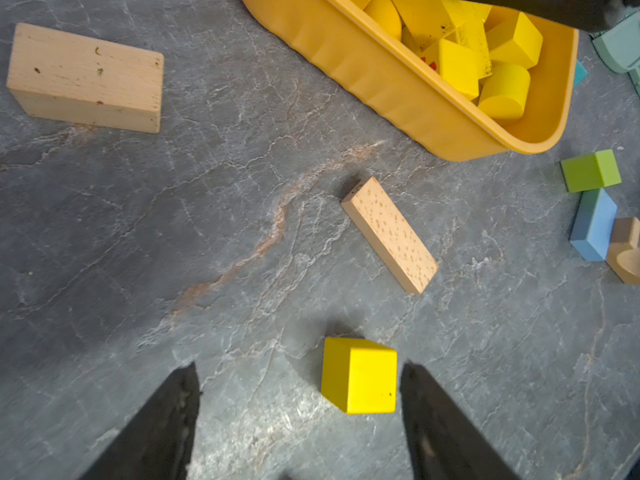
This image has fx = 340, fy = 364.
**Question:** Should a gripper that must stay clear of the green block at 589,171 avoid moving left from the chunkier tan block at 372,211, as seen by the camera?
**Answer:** no

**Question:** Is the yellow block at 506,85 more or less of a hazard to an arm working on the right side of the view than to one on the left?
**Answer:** more

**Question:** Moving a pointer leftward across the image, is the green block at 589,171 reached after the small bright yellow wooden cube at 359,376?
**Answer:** no

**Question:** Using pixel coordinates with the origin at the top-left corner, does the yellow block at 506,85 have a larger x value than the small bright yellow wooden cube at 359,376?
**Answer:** yes

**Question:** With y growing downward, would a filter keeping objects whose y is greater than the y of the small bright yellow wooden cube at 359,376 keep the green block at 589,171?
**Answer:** no

